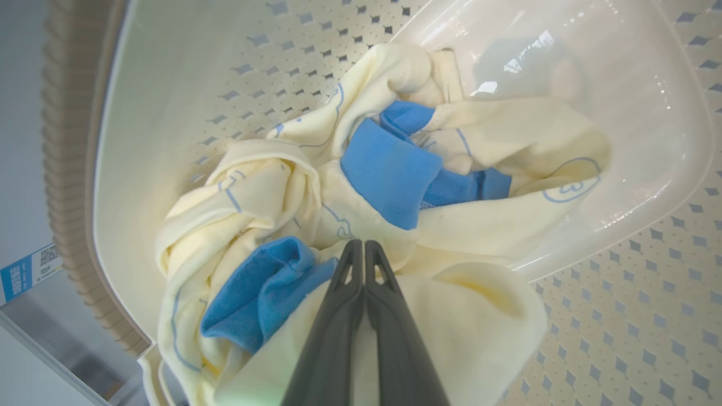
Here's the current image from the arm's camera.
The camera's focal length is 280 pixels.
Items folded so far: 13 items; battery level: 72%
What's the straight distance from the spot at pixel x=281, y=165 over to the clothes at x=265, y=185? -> 0.6 in.
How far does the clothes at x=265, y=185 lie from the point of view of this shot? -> 5.5 in.
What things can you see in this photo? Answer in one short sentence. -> I can see pale yellow and blue fabric, a light plastic basket with holes, a smooth pale plastic surface, dark gripper fingers and part of a label with a square code.
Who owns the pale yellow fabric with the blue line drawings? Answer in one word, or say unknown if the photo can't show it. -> Unknown
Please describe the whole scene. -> A dark gripper reaches down toward crumpled pale yellow fabric with blue line drawings and solid blue parts. The fabric lies in a light plastic basket with many small holes, partly against a smooth, shiny pale surface. At the left edge there is a ridged rim and part of a blue and white label.
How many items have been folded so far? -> So far, 13 items have been folded.
